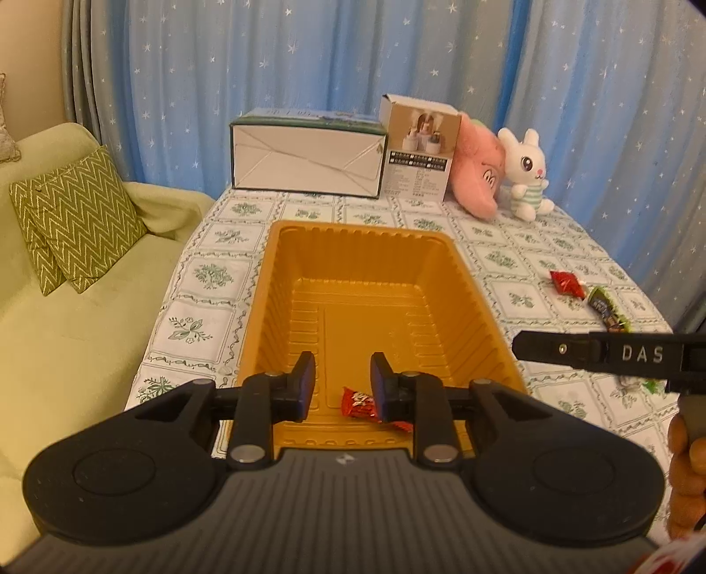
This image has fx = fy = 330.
| camera depth of the red snack packet seen at column 358, row 403 | 0.253 m |
| camera-to-point at column 323, row 118 distance | 0.574 m |
| the smaller carton seen at column 419, row 148 to the point at column 596, row 277 dist | 0.407 m |
| camera-to-point at column 418, row 304 distance | 0.380 m |
| distance from the point at column 94, row 407 to the zigzag cushion seen at column 73, row 217 | 0.574 m |
| white bunny plush position in the image | column 525, row 177 |
